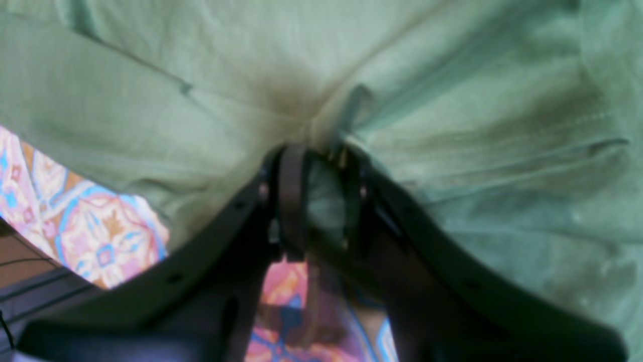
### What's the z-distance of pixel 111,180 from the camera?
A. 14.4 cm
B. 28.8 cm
A. 14.4 cm

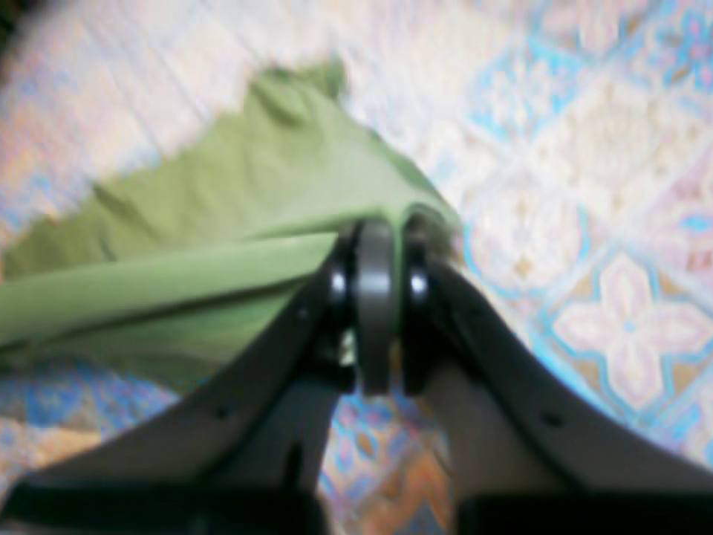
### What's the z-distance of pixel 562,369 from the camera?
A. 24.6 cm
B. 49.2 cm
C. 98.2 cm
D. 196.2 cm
A. 24.6 cm

